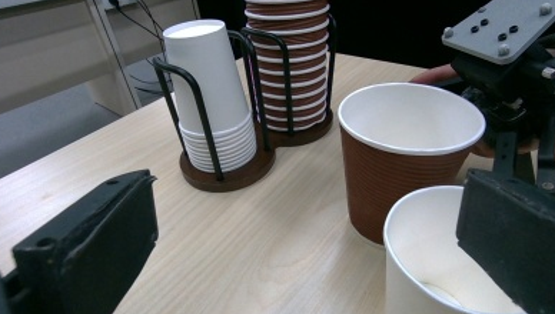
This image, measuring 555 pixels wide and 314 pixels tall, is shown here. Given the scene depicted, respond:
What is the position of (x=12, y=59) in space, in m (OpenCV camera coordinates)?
(-1.024, -0.379, 1.202)

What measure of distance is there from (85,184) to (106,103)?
1714 mm

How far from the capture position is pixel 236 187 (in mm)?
313

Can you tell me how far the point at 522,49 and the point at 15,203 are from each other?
457mm

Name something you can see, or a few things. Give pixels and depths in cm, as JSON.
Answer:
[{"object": "brown cup", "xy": [399, 170], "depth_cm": 18.4}, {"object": "white cup", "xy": [429, 269], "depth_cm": 20.9}]

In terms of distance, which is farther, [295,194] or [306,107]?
[306,107]

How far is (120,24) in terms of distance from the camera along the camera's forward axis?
1443mm

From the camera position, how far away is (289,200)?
0.977 feet

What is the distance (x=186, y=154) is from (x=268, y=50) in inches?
5.65

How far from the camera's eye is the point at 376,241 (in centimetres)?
24.8

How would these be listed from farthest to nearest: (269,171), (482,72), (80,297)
(269,171) > (482,72) > (80,297)

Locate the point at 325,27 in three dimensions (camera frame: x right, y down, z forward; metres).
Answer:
(0.050, -0.134, 0.319)

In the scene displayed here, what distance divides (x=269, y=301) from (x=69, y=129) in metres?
1.924

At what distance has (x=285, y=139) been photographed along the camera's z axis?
361 millimetres

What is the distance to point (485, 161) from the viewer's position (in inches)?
12.50

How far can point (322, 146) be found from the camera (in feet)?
1.188

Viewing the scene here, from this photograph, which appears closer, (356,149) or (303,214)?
(356,149)

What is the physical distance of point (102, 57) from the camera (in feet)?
4.750
